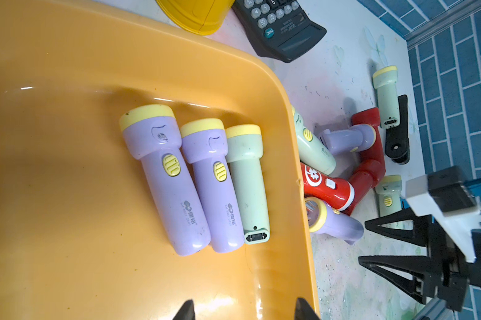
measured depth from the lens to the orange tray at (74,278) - 162 mm
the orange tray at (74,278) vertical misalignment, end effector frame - 46 mm down
